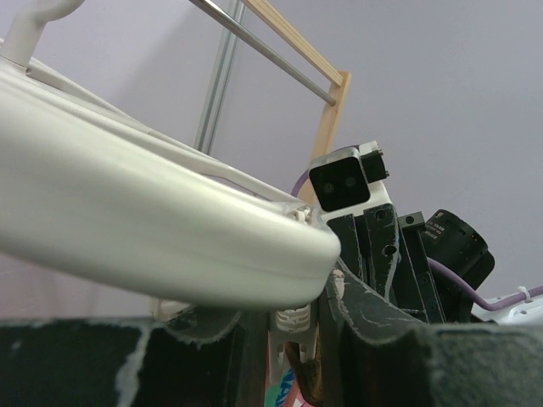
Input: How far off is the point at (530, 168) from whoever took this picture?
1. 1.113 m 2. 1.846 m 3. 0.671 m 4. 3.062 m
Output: 3
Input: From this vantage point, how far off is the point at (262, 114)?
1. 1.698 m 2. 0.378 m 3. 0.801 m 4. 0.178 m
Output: 3
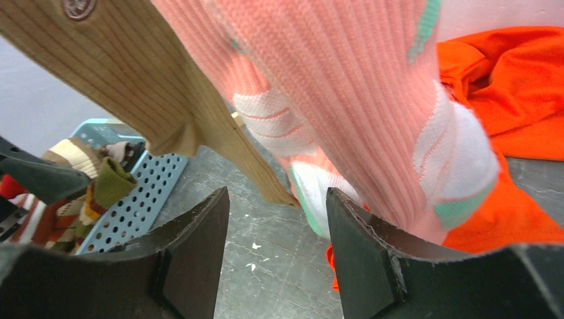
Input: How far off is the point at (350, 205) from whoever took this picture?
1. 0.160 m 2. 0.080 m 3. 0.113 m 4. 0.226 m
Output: 3
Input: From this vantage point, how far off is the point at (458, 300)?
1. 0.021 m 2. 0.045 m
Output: 2
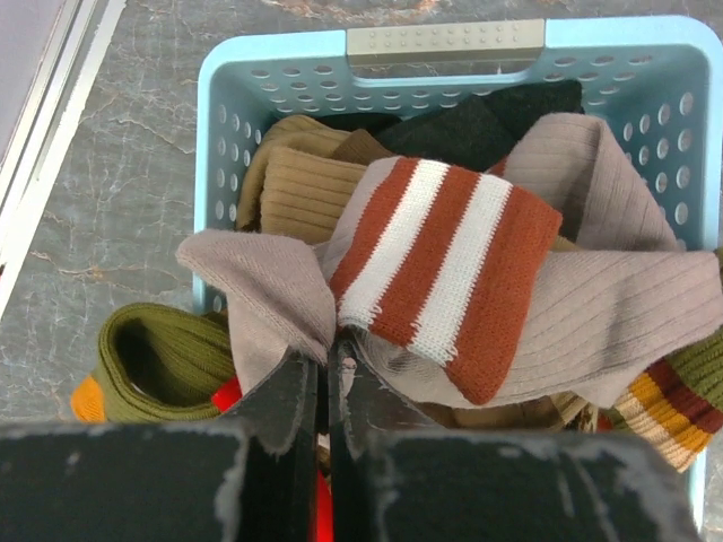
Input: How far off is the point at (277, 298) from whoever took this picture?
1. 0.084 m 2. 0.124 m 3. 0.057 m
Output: 2
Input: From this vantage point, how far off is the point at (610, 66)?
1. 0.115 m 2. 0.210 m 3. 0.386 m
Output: 2
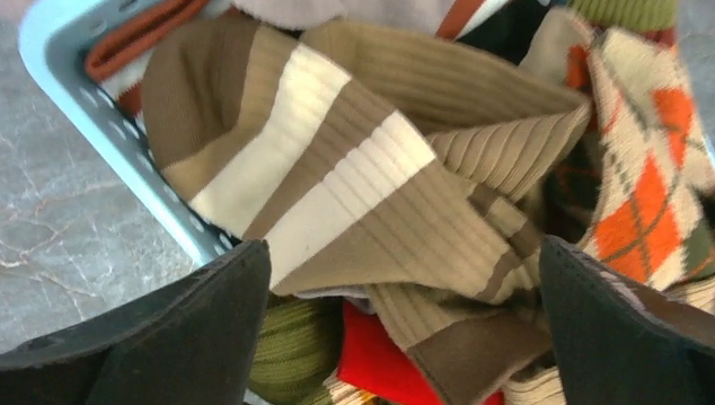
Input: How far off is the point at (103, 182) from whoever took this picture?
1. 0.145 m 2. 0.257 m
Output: 2
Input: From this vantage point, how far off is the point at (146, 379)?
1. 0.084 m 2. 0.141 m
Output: 1
